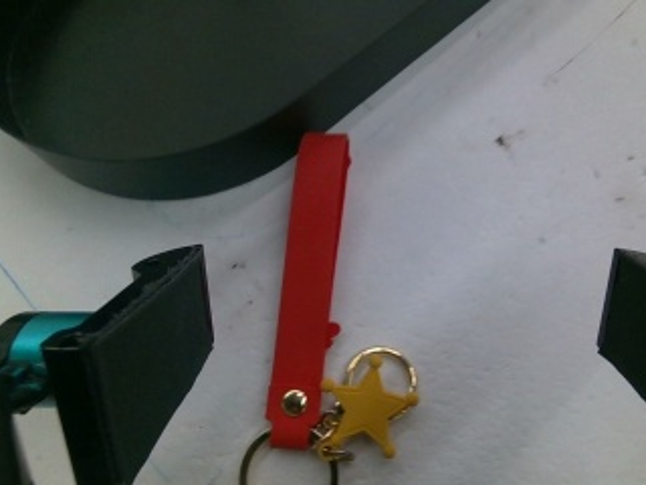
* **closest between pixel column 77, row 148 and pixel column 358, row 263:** Pixel column 358, row 263
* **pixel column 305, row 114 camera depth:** 0.161 metres
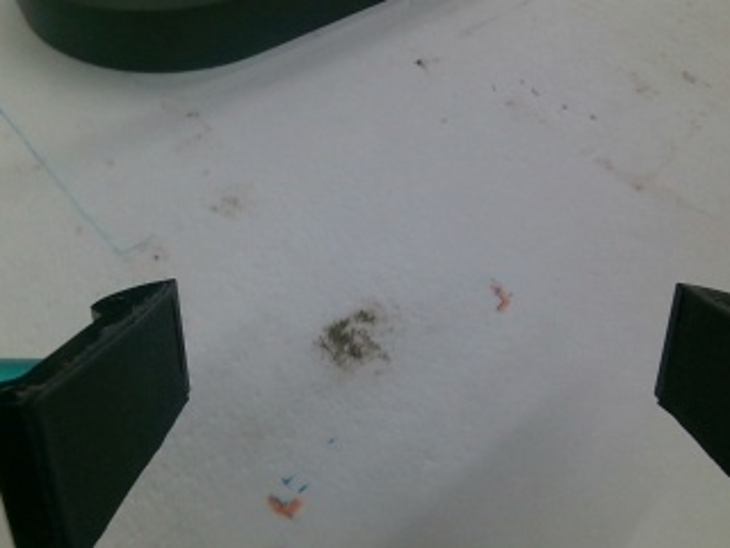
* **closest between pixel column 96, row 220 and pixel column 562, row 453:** Pixel column 562, row 453
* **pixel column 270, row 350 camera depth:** 0.161 metres
